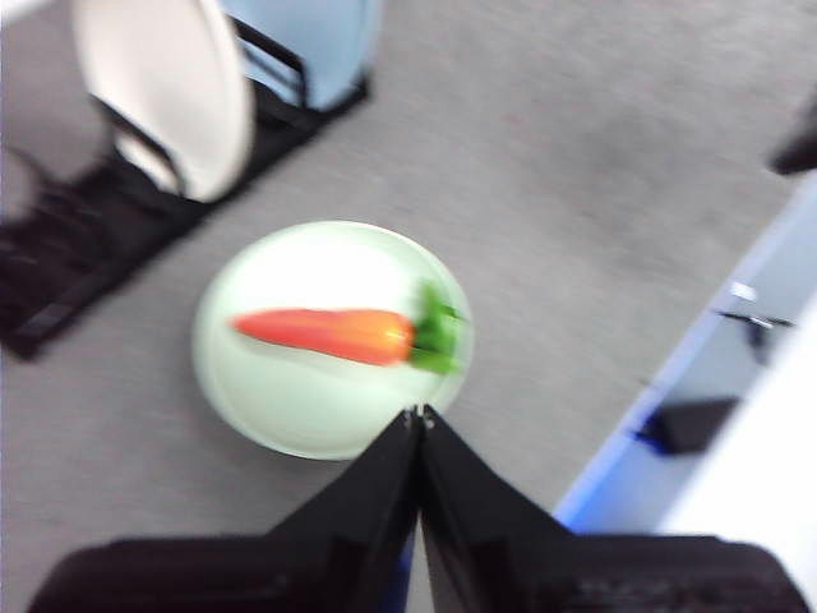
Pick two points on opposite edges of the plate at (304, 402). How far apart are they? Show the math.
True size ~ 20.2 cm
Opposite edges: (208, 398), (450, 275)
Size in pixels = sqrt((450 - 208)**2 + (398 - 275)**2) = 271 px
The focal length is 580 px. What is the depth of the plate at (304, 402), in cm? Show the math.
Depth = focal length * true size / size in pixels = 580 * 20.2 / 271 = 43.2 cm
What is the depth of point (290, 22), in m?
0.548
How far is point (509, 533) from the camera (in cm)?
7.8
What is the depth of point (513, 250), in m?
0.498
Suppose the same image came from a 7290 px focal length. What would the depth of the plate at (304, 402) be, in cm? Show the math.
Depth = focal length * true size / size in pixels = 7290 * 20.2 / 271 = 543.4 cm
